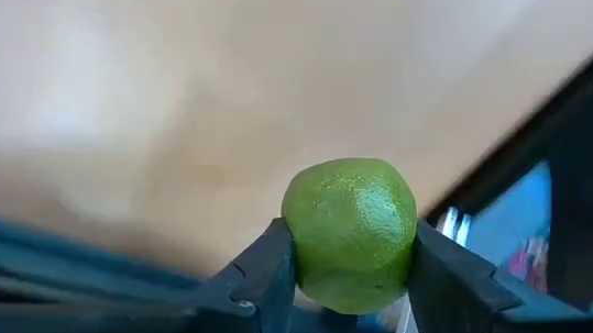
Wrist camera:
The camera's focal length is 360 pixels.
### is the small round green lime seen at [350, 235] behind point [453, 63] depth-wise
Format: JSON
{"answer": false}

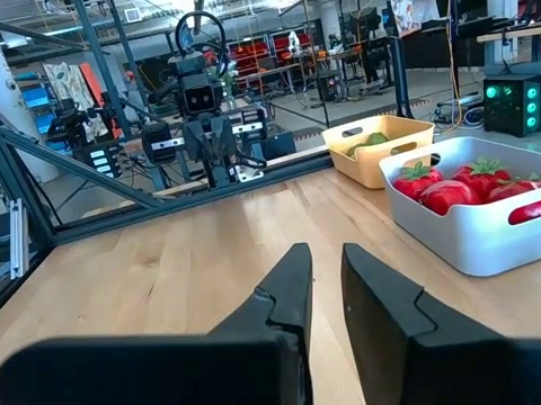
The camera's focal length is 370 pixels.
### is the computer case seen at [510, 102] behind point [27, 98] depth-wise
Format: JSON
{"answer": false}

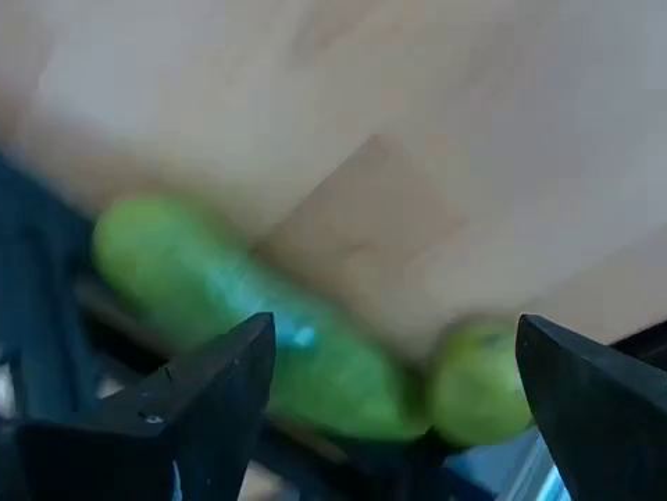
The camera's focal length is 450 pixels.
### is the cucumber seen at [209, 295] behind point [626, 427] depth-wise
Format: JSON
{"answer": true}

